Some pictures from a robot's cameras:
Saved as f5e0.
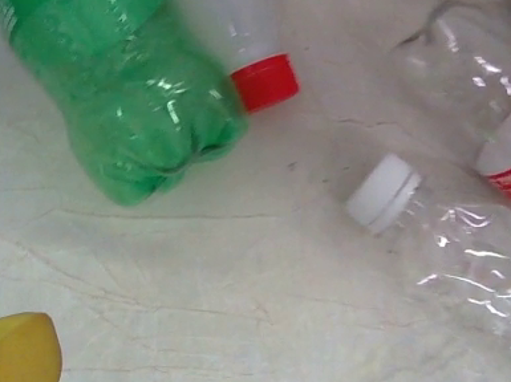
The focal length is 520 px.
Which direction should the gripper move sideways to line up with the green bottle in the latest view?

left

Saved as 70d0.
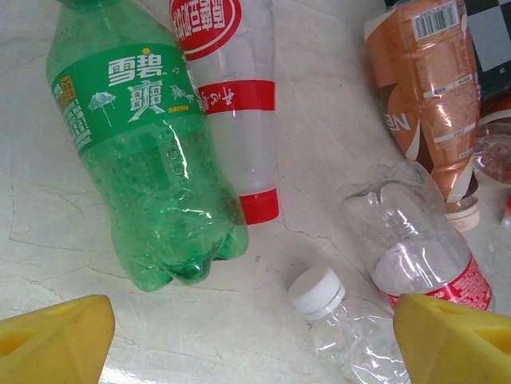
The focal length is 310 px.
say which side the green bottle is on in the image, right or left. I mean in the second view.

left

